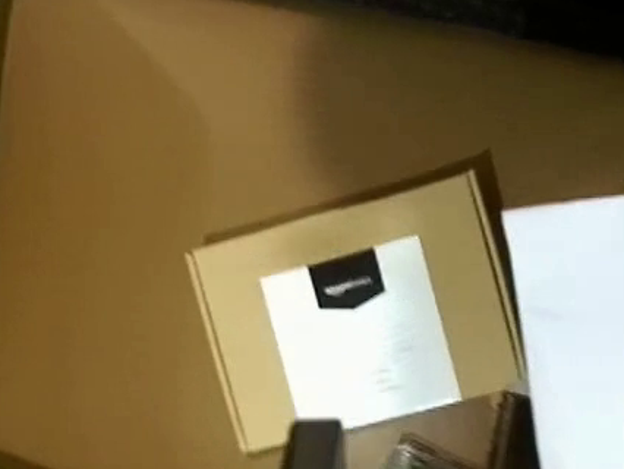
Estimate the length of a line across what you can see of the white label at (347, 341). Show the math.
True size: about 13.1 cm
Endpoints: (282, 359), (440, 317)
Size in the image = sqrt((440 - 282)^2 + (359 - 317)^2) = 163 px
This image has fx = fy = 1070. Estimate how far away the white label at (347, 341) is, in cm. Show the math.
Distance = focal length * true size / size in the image = 1070 * 13.1 / 163 = 86.0 cm
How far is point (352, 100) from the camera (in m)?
0.838
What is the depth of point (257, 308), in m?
0.833
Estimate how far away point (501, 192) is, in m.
0.813
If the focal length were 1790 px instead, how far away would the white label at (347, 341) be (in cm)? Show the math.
Distance = focal length * true size / size in the image = 1790 * 13.1 / 163 = 143.9 cm
